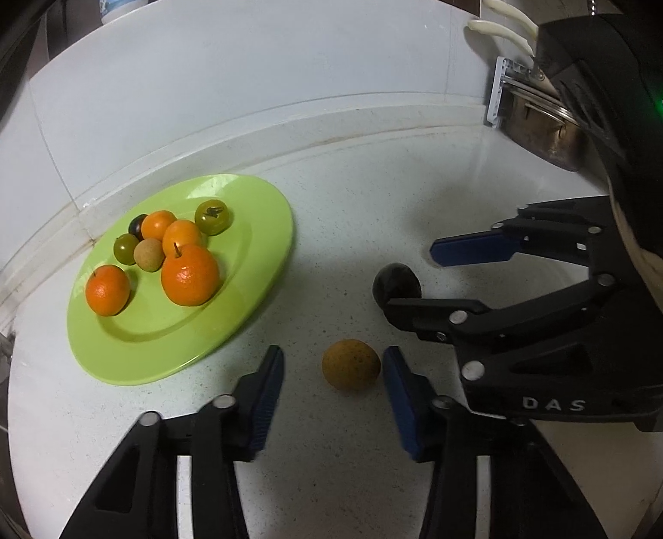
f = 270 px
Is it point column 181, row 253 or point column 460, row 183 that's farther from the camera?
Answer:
Point column 460, row 183.
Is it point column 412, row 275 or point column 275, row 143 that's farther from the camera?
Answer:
Point column 275, row 143.
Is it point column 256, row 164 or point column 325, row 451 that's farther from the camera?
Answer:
Point column 256, row 164.
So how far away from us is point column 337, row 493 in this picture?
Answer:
8.8 cm.
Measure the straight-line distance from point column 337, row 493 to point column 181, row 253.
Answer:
15.4 cm.
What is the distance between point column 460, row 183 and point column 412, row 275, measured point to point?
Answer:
17.6 cm.
